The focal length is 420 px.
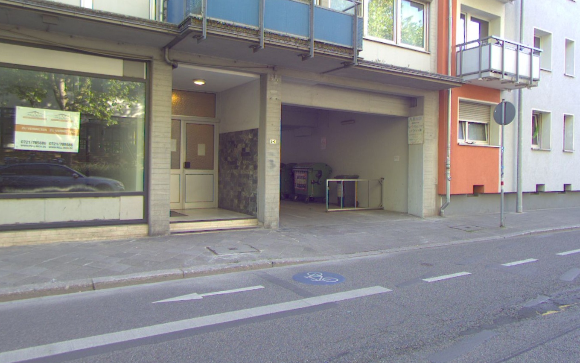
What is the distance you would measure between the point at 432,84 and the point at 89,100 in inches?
368

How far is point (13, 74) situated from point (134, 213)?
3.37m

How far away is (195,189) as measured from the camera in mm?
11145

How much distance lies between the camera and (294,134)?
17.9m

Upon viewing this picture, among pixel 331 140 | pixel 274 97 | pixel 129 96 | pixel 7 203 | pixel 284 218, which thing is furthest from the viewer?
pixel 331 140

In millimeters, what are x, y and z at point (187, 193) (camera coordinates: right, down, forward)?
(-2728, 305, 11022)

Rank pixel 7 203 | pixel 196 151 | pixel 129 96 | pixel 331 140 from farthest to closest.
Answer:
pixel 331 140 > pixel 196 151 > pixel 129 96 > pixel 7 203

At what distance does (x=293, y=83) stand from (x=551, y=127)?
10987 mm

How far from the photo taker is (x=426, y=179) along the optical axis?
12483 millimetres

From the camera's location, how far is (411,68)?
10.7 meters

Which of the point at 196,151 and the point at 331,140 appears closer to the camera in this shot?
the point at 196,151

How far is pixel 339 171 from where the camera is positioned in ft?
48.5

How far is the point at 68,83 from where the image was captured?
8.31 metres

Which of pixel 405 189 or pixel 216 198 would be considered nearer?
pixel 216 198

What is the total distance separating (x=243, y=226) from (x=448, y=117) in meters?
7.30

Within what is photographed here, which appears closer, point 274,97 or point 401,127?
point 274,97

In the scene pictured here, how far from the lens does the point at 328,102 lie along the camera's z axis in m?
11.0

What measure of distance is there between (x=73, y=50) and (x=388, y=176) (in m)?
9.68

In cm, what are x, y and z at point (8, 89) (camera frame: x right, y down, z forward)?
(-806, -253, 1147)

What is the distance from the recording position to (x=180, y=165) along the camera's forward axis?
35.7 ft

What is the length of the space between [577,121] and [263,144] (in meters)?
14.2

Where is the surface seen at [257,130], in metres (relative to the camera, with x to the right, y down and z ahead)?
(-0.75, -1.11, 9.56)

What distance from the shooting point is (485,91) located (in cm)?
1366
